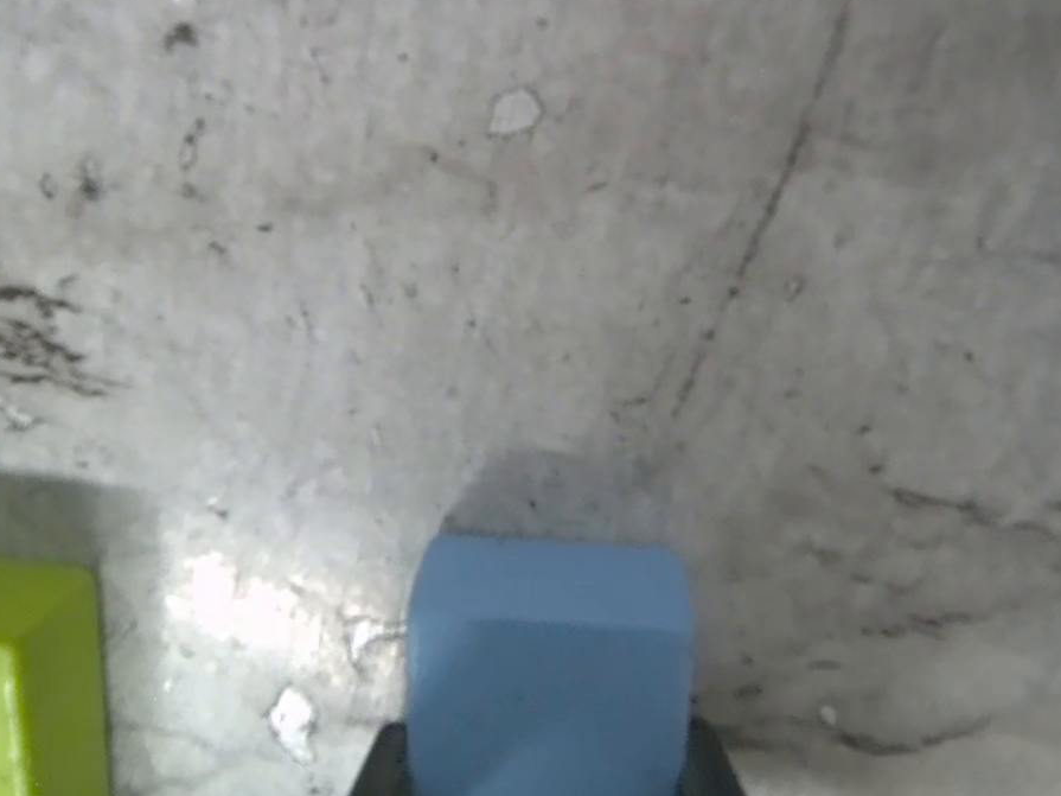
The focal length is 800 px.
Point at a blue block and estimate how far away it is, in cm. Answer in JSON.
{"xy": [547, 626], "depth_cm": 7.9}
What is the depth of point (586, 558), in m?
0.09
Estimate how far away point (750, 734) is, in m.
0.10
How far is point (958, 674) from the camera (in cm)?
9.1
